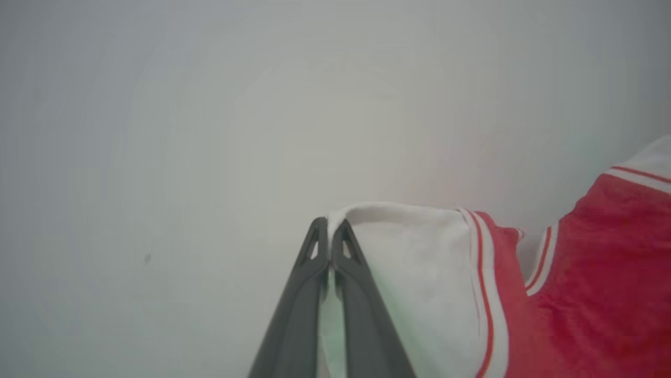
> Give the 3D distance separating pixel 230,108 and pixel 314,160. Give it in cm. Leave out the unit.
8.8
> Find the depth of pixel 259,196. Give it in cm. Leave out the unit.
23.1
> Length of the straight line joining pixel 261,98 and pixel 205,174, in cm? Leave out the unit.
8.3
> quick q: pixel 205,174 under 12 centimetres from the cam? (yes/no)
No
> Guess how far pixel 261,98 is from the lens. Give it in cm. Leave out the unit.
23.2
